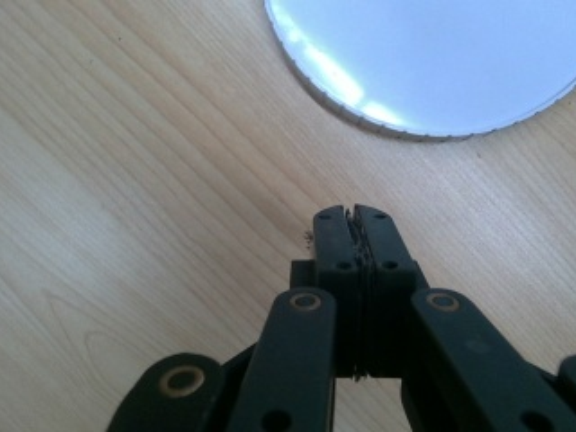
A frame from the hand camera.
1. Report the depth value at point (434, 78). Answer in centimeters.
17.1 cm
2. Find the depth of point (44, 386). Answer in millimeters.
215 mm
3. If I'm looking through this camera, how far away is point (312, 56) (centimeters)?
17.5 cm
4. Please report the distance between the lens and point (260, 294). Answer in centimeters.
19.8 cm
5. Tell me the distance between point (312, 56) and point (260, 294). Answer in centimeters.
11.6 cm
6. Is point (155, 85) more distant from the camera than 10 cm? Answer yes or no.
Yes
